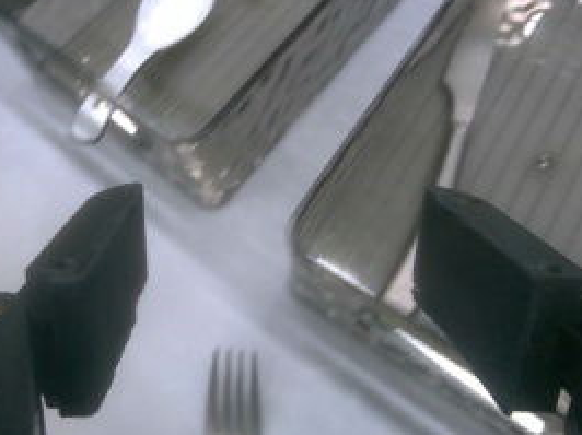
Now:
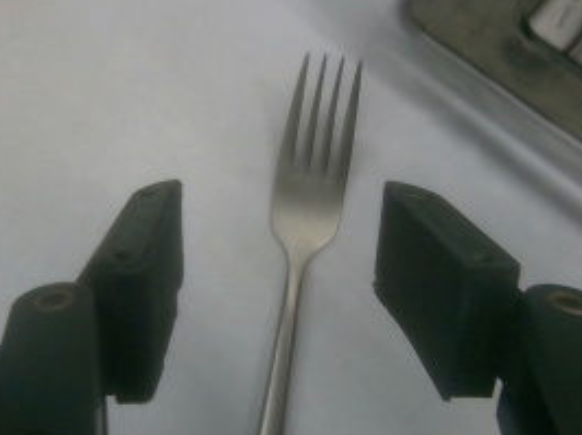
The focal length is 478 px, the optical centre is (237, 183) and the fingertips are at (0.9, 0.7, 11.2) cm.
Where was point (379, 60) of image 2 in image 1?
[278, 327]
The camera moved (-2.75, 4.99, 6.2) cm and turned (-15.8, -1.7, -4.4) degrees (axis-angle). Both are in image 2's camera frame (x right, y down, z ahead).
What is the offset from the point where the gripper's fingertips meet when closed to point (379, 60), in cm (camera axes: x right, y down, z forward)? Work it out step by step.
Same point in image 1: (278, 327)
Lens distortion: small
Without the rotation = (278, 327) rotated by (15.8, 1.7, 4.4) degrees = (285, 194)
Disparity in y = 194 - 60 = 134 px
Pixels from centre = 194 - 183 = 11 px
Depth = (focal length * move down - pixels from centre * move ahead) / disparity = (478 * 4.99 - 11 * 6.2) / 134 = (2385.22 - 68.2) / 134 = 2317.02 / 134 = 17.3 cm
Right of the camera = (x - centre x) * depth / focal length = (379 - 237) * 17.3 / 478 = 5.1 cm
Down from the camera = (y - centre y) * depth / focal length = (60 - 183) * 17.3 / 478 = -4.5 cm
From the fingertips = (right, down, depth) - fingertips = (5.1, -4.5, 17.3) - (0.9, 0.7, 11.2) = (4.2, -5.2, 6.1) cm
If I closed now, would that point be between the fingertips? no
